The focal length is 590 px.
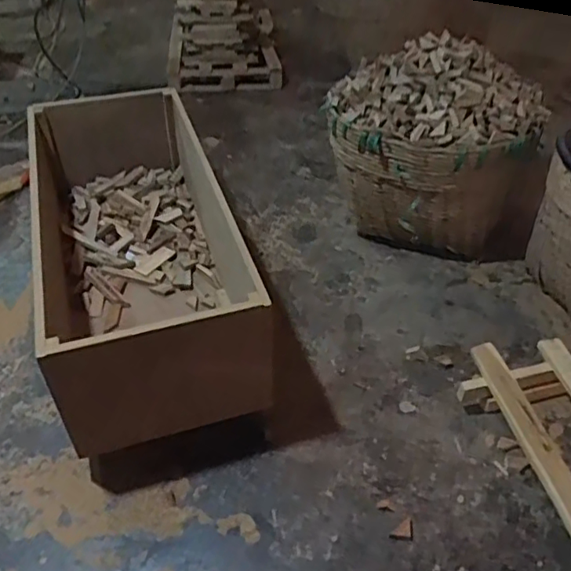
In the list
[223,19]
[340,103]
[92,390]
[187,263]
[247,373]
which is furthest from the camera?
[223,19]

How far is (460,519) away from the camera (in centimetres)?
149.5

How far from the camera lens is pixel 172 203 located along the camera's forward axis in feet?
6.687

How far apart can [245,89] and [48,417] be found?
5.549ft

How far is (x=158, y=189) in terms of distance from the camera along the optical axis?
209.7 centimetres

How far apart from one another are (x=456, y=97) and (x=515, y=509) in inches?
43.17

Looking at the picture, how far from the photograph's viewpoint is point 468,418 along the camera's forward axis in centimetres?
167.5

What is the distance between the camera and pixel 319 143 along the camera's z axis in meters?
2.355

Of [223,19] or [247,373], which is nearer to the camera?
[247,373]

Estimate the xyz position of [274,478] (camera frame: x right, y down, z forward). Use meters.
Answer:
(-0.028, 0.516, 1.573)

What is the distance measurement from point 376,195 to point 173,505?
43.52 inches

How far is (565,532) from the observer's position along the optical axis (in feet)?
4.734

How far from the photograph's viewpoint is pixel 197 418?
1.583 meters

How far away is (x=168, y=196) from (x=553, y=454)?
56.99 inches

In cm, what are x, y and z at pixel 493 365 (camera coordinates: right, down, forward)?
(58.6, 22.4, 165.2)

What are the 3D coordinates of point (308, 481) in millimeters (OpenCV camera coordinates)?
(62, 522, 1565)

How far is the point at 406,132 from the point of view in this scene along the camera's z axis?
5.390 ft

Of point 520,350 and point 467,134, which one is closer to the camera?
point 467,134

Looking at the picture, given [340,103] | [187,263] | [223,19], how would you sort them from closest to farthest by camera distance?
1. [340,103]
2. [187,263]
3. [223,19]

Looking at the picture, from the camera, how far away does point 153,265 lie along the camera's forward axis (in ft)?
6.336

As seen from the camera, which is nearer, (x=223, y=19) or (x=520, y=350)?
(x=520, y=350)

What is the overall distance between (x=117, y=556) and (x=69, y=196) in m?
1.205

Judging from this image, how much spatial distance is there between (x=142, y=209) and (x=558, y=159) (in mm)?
1311
